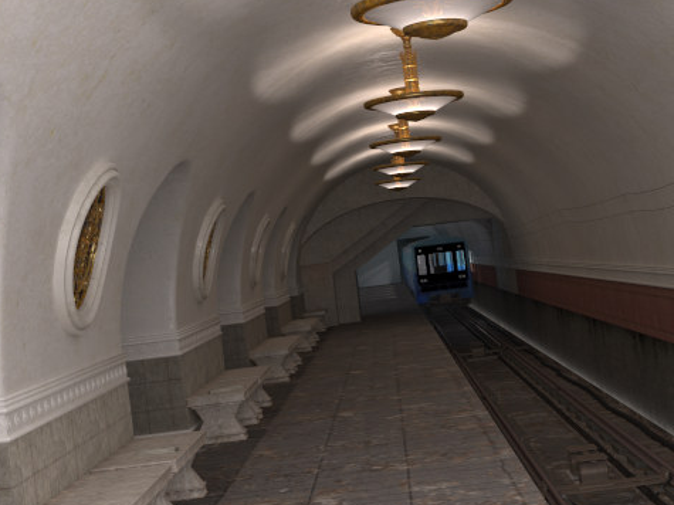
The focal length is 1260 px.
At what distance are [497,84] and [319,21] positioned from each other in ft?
17.7

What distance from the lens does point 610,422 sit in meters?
16.5

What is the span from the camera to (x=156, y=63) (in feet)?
28.2

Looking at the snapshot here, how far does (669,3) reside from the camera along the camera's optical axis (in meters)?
9.17

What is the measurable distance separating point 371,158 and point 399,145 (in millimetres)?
11638

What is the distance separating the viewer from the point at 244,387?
1375 centimetres

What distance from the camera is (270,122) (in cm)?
1474

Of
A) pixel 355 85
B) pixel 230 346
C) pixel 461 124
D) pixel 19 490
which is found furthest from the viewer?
pixel 461 124

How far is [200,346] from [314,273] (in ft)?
61.4

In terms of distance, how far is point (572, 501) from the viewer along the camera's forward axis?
13453 mm

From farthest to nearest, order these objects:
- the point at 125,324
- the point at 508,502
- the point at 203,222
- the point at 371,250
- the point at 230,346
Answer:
1. the point at 371,250
2. the point at 230,346
3. the point at 203,222
4. the point at 125,324
5. the point at 508,502

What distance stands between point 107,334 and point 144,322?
3.28 meters

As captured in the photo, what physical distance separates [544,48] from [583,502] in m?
4.86

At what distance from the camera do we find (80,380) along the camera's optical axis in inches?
353

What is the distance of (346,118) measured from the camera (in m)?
19.1

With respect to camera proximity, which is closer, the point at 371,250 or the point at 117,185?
the point at 117,185

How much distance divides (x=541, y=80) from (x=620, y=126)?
1.19 metres

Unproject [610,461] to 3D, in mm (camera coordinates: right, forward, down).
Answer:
(3391, 15396, 2594)

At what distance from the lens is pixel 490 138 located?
2186 centimetres

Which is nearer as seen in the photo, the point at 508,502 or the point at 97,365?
the point at 508,502

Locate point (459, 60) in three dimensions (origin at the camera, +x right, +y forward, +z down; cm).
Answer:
(145, 1483, -228)

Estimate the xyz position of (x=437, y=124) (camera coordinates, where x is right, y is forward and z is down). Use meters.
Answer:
(1.79, 22.19, -2.27)

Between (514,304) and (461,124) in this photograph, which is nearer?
(461,124)
